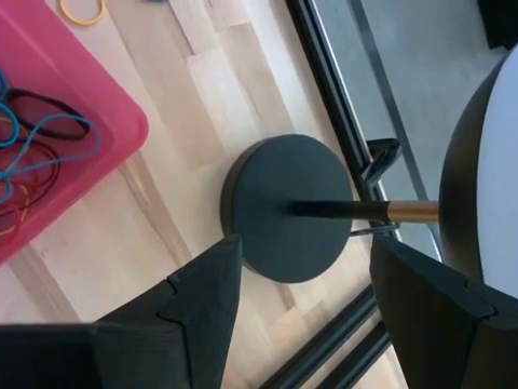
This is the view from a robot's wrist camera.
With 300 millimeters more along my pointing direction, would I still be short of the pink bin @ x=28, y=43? no
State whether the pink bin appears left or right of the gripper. left
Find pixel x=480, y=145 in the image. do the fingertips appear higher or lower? lower
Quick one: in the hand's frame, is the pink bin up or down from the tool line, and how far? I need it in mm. 69 millimeters up
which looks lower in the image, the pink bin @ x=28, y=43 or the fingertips the fingertips
